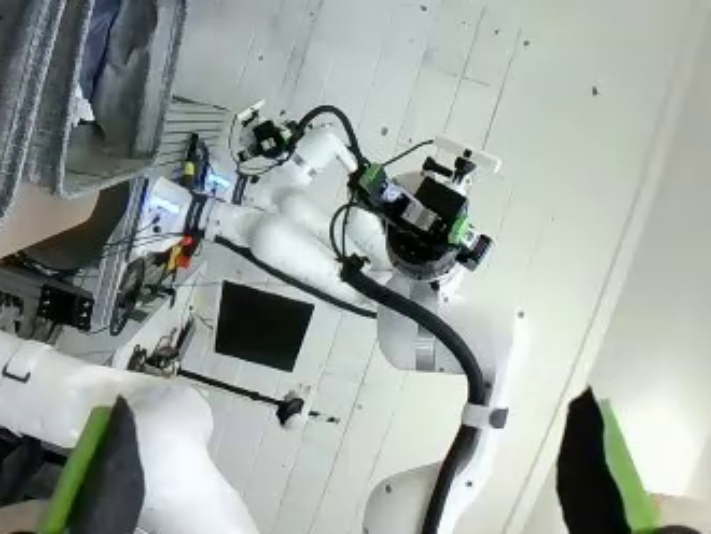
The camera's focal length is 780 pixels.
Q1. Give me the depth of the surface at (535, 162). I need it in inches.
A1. ~148.3 inches

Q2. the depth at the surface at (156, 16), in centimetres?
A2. ~84.8 centimetres

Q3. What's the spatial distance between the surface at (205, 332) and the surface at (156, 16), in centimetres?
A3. ~249.5 centimetres

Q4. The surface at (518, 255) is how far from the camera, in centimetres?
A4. ~385.6 centimetres

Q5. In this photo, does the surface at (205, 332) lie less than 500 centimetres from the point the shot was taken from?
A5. yes

